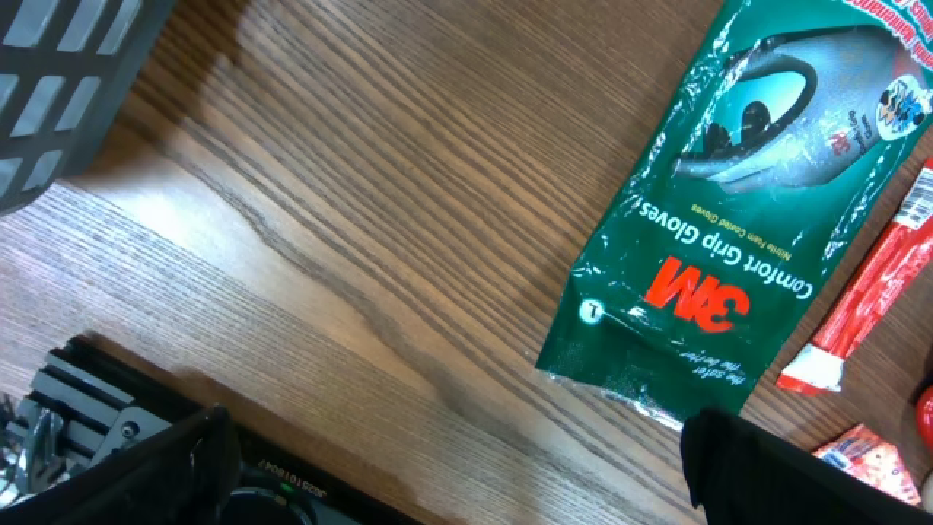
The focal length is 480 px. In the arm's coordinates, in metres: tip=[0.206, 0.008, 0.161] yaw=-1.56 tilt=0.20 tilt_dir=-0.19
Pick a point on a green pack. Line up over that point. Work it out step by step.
Green pack: pixel (795, 123)
Going straight down, the gripper lands at: (453, 241)
Offset right in the picture ≈ 0.171 m
Offset up in the picture ≈ 0.066 m
Picture right, in the arm's axes = (cos(yaw), sin(yaw)) = (cos(-1.56), sin(-1.56)) = (0.011, -1.000)
Picture up, in the arm's axes = (-sin(yaw), cos(yaw)) = (1.000, 0.011)
Move = offset right × picture right + offset up × picture up = 0.171 × (0.011, -1.000) + 0.066 × (1.000, 0.011) = (0.068, -0.170) m
Goal = tip + move = (0.206, 0.008) + (0.068, -0.170) = (0.274, -0.162) m
Length of the move = √(0.068² + (-0.170)²) = 0.183 m
Lined up to begin with (within 0.02 m)? 0.183 ≥ 0.02, so no
